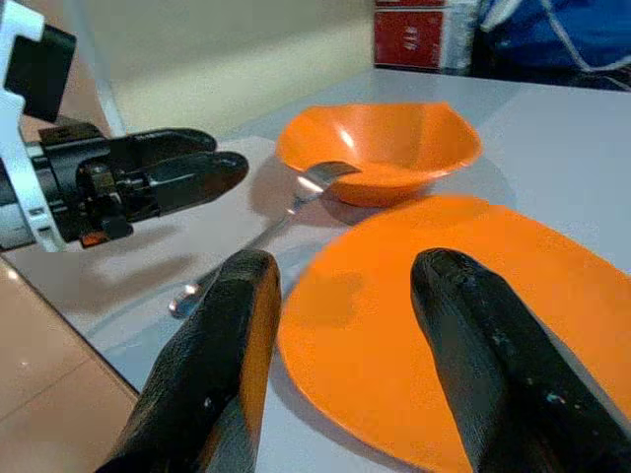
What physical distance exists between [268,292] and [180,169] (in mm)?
145

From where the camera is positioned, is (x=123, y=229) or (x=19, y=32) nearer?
(x=19, y=32)

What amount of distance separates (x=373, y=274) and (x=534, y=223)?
0.134 metres

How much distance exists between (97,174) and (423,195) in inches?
9.90

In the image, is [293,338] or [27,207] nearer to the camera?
[27,207]

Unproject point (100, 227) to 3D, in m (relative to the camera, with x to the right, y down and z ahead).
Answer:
(-0.106, -0.002, 0.197)

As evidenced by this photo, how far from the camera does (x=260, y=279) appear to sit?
0.270 feet

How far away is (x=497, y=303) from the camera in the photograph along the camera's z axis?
0.070 m

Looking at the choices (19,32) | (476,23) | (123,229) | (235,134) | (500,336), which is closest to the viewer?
(500,336)

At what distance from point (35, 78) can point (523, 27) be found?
2.477 ft

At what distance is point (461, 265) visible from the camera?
0.084 m

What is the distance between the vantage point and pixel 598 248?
0.283 metres

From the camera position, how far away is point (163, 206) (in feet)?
0.690

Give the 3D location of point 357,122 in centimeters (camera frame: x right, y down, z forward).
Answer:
(4.6, -11.7, 43.0)

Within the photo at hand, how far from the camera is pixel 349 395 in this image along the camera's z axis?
19.9 centimetres

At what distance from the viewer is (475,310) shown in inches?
2.74

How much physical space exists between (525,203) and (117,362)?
0.334 metres

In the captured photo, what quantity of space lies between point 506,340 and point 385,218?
265 millimetres

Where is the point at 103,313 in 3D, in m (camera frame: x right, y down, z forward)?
(-0.144, 0.056, 0.270)

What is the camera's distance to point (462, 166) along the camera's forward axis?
298mm

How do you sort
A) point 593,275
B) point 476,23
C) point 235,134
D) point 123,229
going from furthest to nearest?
point 476,23
point 235,134
point 593,275
point 123,229

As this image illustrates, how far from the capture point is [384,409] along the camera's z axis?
19.2 cm

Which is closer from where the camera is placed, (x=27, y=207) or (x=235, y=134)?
(x=27, y=207)
